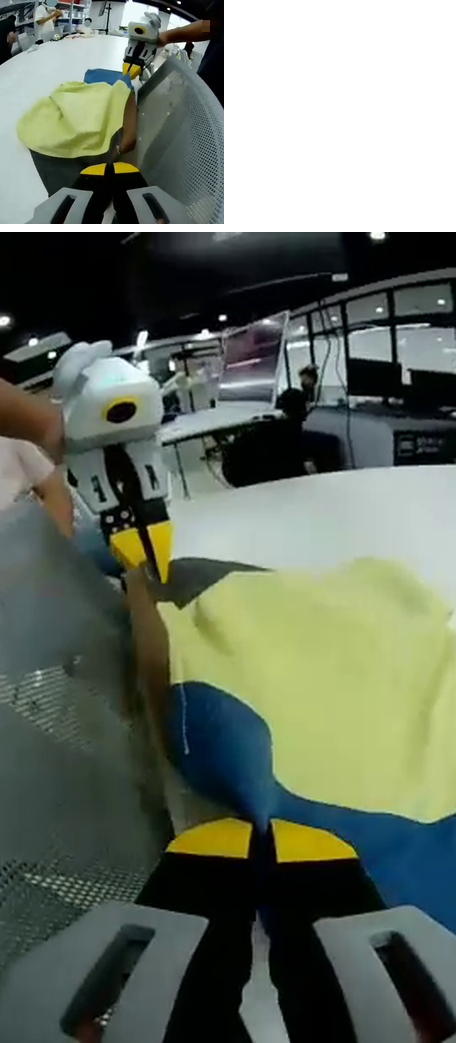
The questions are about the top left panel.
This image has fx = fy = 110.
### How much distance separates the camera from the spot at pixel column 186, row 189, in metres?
0.090 metres.

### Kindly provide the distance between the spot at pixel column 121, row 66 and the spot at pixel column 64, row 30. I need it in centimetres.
357.2 centimetres.

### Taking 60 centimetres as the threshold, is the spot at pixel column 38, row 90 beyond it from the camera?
Nope.

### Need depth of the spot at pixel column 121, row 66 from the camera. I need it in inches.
18.7 inches.

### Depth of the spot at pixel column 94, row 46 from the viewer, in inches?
28.8 inches.

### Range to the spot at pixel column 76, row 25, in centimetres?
282.3 centimetres.

